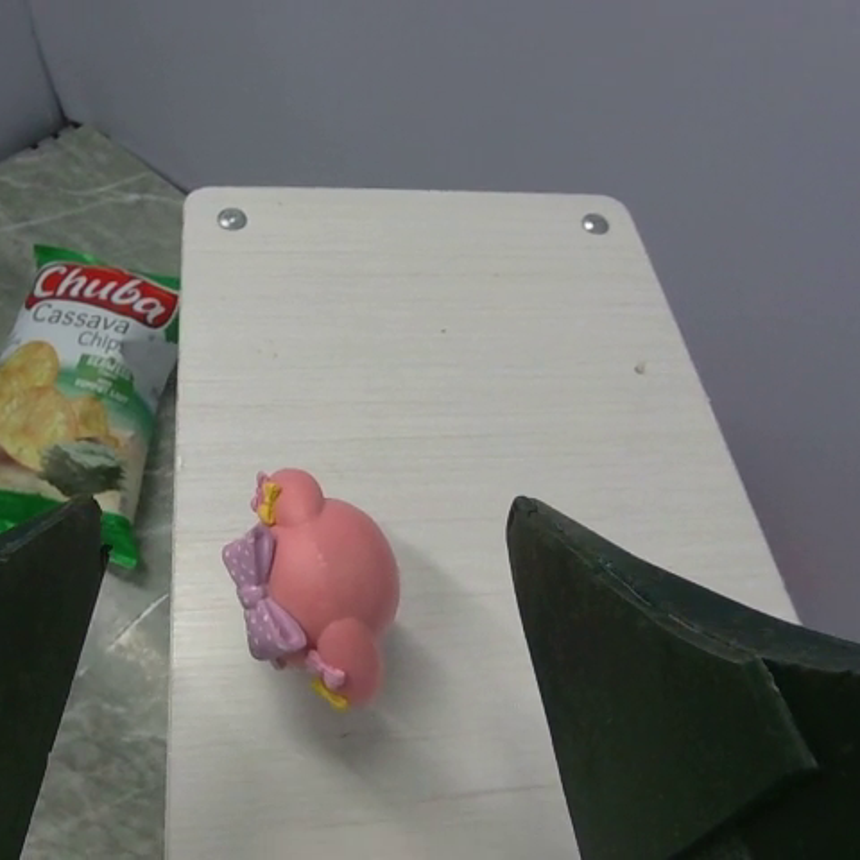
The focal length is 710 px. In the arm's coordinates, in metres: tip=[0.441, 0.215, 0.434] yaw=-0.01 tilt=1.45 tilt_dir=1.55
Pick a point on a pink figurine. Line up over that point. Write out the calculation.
Pink figurine: pixel (312, 568)
Going straight down, the gripper lands at: (299, 545)
Error right in the picture ≈ 0.004 m
Error up in the picture ≈ -0.005 m
Picture right, in the arm's axes = (cos(yaw), sin(yaw)) = (cos(-0.01), sin(-0.01)) = (1.000, -0.010)
Picture up, in the arm's axes = (-sin(yaw), cos(yaw)) = (0.010, 1.000)
Move = error right × picture right + error up × picture up = 0.004 × (1.000, -0.010) + (-0.005) × (0.010, 1.000) = (0.004, -0.005) m
New position = tip + move = (0.441, 0.215) + (0.004, -0.005) = (0.445, 0.210) m
Distance to move = √(0.004² + (-0.005)²) = 0.006 m
Lined up already (within 0.02 m)? 0.006 < 0.02, so yes
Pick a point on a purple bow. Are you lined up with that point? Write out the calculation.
Purple bow: pixel (276, 636)
Going straight down, the gripper lands at: (299, 545)
Error right in the picture ≈ -0.004 m
Error up in the picture ≈ -0.021 m
Picture right, in the arm's axes = (cos(yaw), sin(yaw)) = (cos(-0.01), sin(-0.01)) = (1.000, -0.010)
Picture up, in the arm's axes = (-sin(yaw), cos(yaw)) = (0.010, 1.000)
Move = error right × picture right + error up × picture up = -0.004 × (1.000, -0.010) + (-0.021) × (0.010, 1.000) = (-0.004, -0.021) m
New position = tip + move = (0.441, 0.215) + (-0.004, -0.021) = (0.437, 0.194) m
Distance to move = √((-0.004)² + (-0.021)²) = 0.021 m
Lined up (within 0.02 m)? 0.021 ≥ 0.02, so no
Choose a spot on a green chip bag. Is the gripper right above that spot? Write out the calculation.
Green chip bag: pixel (61, 425)
Going straight down, the gripper lands at: (299, 545)
Error right in the picture ≈ -0.170 m
Error up in the picture ≈ 0.224 m
Picture right, in the arm's axes = (cos(yaw), sin(yaw)) = (cos(-0.01), sin(-0.01)) = (1.000, -0.010)
Picture up, in the arm's axes = (-sin(yaw), cos(yaw)) = (0.010, 1.000)
Move = error right × picture right + error up × picture up = -0.170 × (1.000, -0.010) + 0.224 × (0.010, 1.000) = (-0.168, 0.226) m
New position = tip + move = (0.441, 0.215) + (-0.168, 0.226) = (0.273, 0.441) m
Distance to move = √((-0.168)² + 0.226²) = 0.282 m
Lined up (within 0.02 m)? 0.282 ≥ 0.02, so no
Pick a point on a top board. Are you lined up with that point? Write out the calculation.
Top board: pixel (445, 353)
Going straight down, the gripper lands at: (299, 545)
Error right in the picture ≈ 0.055 m
Error up in the picture ≈ 0.103 m
Picture right, in the arm's axes = (cos(yaw), sin(yaw)) = (cos(-0.01), sin(-0.01)) = (1.000, -0.010)
Picture up, in the arm's axes = (-sin(yaw), cos(yaw)) = (0.010, 1.000)
Move = error right × picture right + error up × picture up = 0.055 × (1.000, -0.010) + 0.103 × (0.010, 1.000) = (0.056, 0.102) m
New position = tip + move = (0.441, 0.215) + (0.056, 0.102) = (0.497, 0.317) m
Distance to move = √(0.056² + 0.102²) = 0.116 m
Lined up (within 0.02 m)? 0.116 ≥ 0.02, so no
